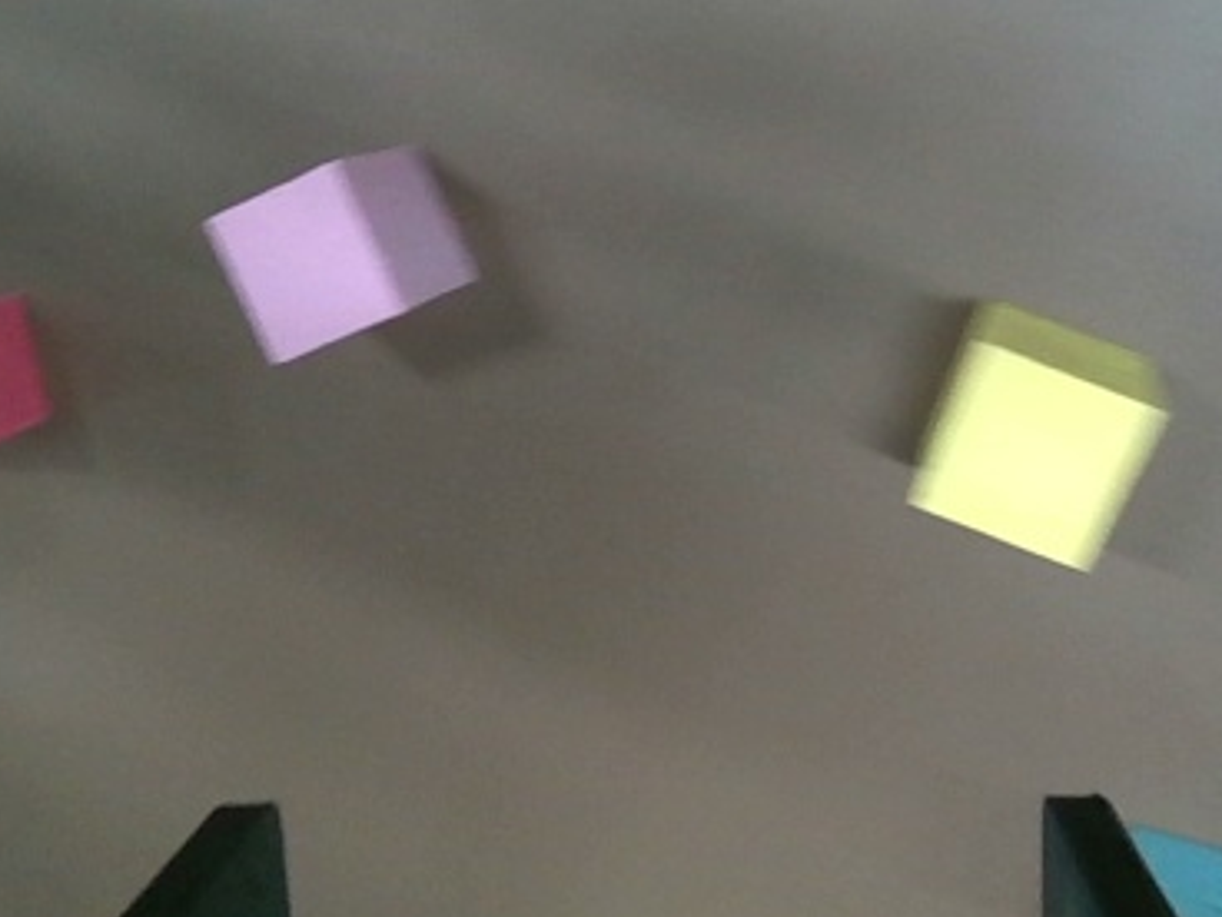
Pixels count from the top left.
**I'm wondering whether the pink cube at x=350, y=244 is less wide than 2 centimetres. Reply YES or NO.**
NO

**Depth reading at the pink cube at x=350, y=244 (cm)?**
46.0 centimetres

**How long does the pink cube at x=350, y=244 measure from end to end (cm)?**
8.4 centimetres

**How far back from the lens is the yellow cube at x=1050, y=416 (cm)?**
41.9 centimetres

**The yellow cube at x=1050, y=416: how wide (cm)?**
6.8 centimetres

